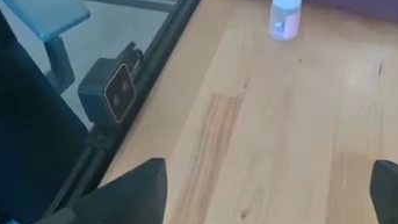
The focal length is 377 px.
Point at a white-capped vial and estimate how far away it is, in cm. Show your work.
Position in the image: (286, 8)
Edge pixels: (270, 8), (300, 12)
Apparent size = √((300 - 270)² + (12 - 8)²) = 30 px
True size ≈ 3.3 cm
Distance = focal length · true size / apparent size = 377 · 3.3 / 30 = 41.5 cm
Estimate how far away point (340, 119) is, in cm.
36.8
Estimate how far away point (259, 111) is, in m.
0.375
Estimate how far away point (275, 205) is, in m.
0.308
